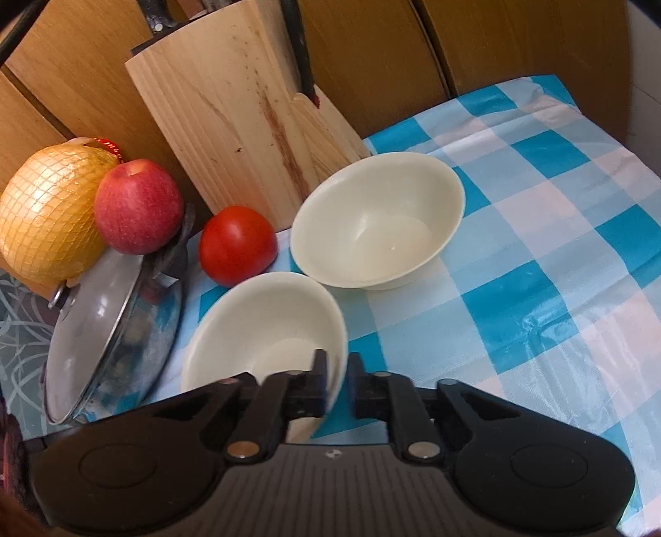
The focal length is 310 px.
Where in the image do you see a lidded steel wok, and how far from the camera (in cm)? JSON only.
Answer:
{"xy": [112, 331], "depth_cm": 19.2}

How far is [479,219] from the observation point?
0.648ft

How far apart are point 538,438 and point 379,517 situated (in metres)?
0.042

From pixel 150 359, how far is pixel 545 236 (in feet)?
1.074

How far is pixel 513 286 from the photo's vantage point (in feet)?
0.532

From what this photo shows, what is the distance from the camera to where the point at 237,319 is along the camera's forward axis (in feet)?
0.612

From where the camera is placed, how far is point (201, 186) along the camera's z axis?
24.6 cm

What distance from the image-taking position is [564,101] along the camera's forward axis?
0.220 metres

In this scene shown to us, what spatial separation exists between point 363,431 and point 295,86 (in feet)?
0.757

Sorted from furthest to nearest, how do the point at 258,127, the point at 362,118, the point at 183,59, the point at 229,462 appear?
the point at 362,118 > the point at 258,127 > the point at 183,59 > the point at 229,462

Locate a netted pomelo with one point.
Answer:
[45,215]

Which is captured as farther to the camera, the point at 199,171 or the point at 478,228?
the point at 199,171

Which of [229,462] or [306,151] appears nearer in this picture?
[229,462]

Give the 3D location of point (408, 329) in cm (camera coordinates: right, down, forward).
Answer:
(4.6, 2.5, 18.2)

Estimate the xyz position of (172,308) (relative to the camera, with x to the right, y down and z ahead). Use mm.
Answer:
(-154, 20, 267)

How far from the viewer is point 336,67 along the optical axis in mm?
246

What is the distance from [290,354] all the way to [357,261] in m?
0.084

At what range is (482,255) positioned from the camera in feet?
0.599

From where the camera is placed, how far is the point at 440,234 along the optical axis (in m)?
0.173
